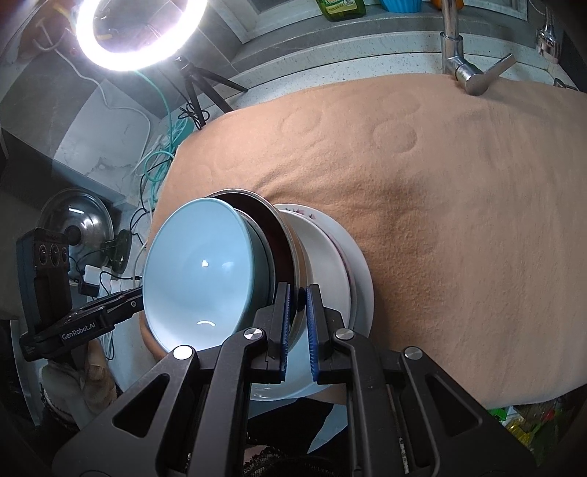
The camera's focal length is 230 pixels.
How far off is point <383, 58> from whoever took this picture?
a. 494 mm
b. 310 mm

b

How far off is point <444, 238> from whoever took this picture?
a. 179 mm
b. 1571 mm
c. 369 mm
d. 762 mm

a

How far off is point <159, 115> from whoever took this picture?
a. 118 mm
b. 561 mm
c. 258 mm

b

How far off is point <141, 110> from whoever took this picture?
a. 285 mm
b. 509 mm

b

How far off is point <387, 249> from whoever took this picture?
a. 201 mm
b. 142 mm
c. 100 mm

a

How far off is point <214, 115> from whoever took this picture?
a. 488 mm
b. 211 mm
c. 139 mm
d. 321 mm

a

